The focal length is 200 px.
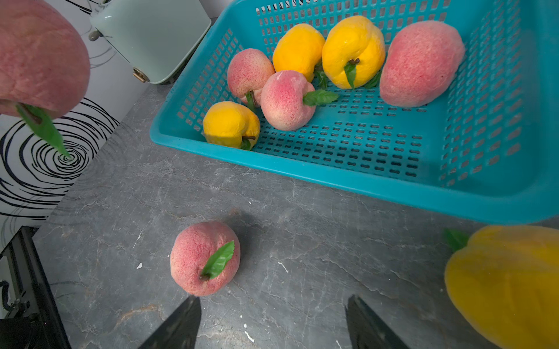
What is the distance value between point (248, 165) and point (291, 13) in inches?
10.05

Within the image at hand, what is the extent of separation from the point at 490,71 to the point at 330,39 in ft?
0.51

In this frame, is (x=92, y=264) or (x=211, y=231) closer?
(x=211, y=231)

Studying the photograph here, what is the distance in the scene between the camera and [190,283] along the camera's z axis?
0.19 meters

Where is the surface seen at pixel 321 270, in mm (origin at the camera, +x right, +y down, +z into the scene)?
(50, 96, 208)

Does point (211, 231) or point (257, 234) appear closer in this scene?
point (211, 231)

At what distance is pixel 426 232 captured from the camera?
18.8 cm

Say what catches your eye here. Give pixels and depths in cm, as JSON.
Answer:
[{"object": "loose pink peach", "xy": [204, 256], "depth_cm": 19.5}, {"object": "teal basket", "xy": [332, 178], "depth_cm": 13.3}]

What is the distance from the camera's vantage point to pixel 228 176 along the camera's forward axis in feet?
1.01

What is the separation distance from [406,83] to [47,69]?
0.931 feet

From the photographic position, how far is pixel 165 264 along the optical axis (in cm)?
28.7

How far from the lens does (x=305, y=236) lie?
22.9 cm

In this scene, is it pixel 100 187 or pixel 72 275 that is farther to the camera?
pixel 100 187

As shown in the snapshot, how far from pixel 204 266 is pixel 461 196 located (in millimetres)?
205

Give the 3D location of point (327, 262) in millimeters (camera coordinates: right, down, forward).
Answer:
(58, 88, 208)

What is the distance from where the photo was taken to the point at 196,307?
86mm

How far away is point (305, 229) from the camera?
0.760 feet

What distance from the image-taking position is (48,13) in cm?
11.5
